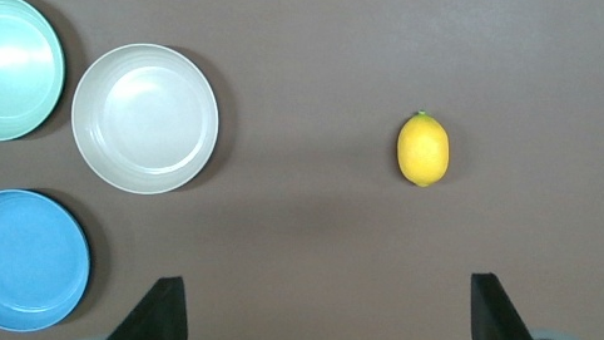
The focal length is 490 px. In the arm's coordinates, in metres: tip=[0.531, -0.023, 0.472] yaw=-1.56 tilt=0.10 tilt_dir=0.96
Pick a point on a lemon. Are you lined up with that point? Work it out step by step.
Lemon: at (424, 153)
Going straight down, the gripper lands at: (378, 128)
Error right in the image ≈ 0.056 m
Error up in the image ≈ -0.024 m
Image right, in the arm's axes = (cos(yaw), sin(yaw)) = (cos(-1.56), sin(-1.56)) = (0.011, -1.000)
Image up, in the arm's axes = (-sin(yaw), cos(yaw)) = (1.000, 0.011)
Move = error right × image right + error up × image up = 0.056 × (0.011, -1.000) + (-0.024) × (1.000, 0.011) = (-0.023, -0.056) m
Goal = tip + move = (0.531, -0.023) + (-0.023, -0.056) = (0.508, -0.079) m
Length of the move = √((-0.023)² + (-0.056)²) = 0.061 m
Lined up (within 0.02 m)? 0.061 ≥ 0.02, so no
